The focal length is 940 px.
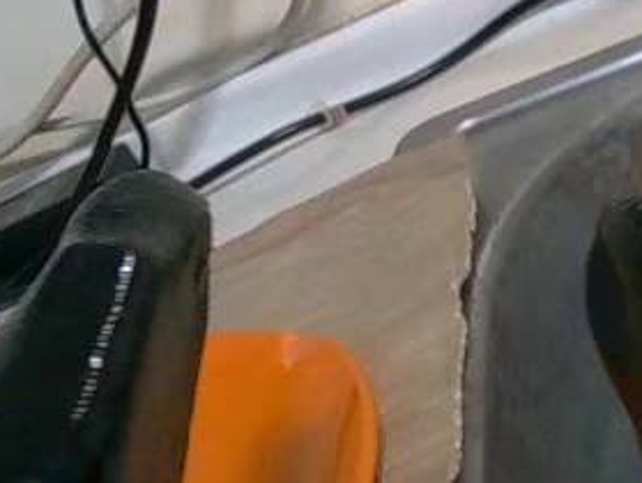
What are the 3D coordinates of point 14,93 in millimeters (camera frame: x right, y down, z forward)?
(-159, -78, 475)

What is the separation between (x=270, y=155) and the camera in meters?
0.440

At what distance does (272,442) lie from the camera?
0.217 m

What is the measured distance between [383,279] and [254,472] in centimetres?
7.4

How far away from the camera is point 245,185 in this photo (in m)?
0.428

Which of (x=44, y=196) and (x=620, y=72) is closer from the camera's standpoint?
(x=620, y=72)

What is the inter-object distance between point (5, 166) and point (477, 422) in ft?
1.151

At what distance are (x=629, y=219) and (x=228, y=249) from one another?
0.264m

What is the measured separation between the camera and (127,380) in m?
0.067

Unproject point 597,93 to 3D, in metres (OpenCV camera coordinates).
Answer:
(0.101, -0.055, 0.331)

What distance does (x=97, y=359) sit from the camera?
0.219 ft

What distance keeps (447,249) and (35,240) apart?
0.820ft

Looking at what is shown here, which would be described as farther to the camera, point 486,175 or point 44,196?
point 44,196

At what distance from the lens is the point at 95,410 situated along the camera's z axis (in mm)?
63

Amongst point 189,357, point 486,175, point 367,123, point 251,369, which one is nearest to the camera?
point 189,357

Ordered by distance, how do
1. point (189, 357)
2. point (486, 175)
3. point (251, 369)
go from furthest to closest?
point (486, 175) → point (251, 369) → point (189, 357)

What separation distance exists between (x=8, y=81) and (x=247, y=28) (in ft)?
0.428

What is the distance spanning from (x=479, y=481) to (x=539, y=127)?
0.574 ft

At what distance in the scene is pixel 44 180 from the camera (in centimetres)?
47.8

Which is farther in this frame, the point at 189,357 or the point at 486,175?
the point at 486,175

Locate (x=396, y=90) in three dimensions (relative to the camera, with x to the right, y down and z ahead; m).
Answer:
(0.036, -0.071, 0.425)

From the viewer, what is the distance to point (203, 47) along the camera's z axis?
453mm

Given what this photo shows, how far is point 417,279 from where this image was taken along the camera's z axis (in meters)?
0.253
